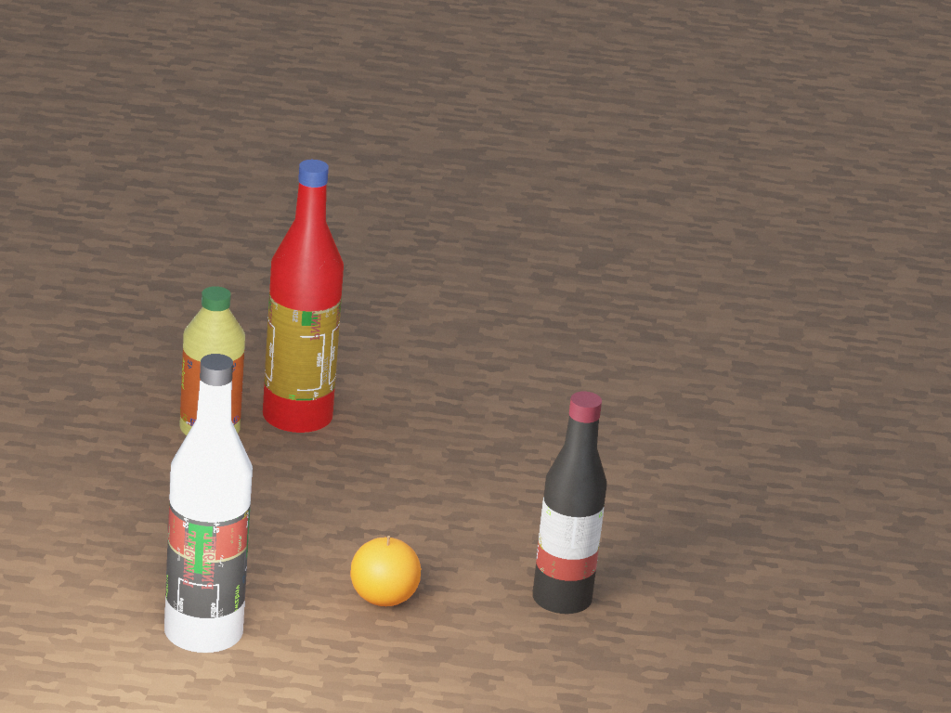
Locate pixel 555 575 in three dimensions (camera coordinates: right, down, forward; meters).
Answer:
(0.079, 0.215, 2.986)

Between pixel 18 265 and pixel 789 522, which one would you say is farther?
pixel 18 265

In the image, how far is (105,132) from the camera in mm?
3820

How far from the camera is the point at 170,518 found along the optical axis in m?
2.853

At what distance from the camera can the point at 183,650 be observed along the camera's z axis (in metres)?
2.902

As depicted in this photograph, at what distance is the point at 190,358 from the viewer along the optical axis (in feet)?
10.431

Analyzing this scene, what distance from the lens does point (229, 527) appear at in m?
2.836

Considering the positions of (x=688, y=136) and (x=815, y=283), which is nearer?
(x=815, y=283)

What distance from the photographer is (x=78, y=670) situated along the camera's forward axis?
286.0cm

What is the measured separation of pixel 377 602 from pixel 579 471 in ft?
0.782

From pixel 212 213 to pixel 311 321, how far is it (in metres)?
0.514

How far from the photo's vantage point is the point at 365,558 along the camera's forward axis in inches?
116.68

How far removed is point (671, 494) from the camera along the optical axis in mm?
3211

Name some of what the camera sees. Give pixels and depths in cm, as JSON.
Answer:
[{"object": "bottle", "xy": [304, 314], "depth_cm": 317.9}]

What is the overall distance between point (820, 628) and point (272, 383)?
64.6 centimetres

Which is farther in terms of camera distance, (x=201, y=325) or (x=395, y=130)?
(x=395, y=130)

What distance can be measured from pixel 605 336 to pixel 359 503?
1.534 ft

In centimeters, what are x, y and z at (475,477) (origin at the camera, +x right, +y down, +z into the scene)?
(0.0, 12.8, 320.7)
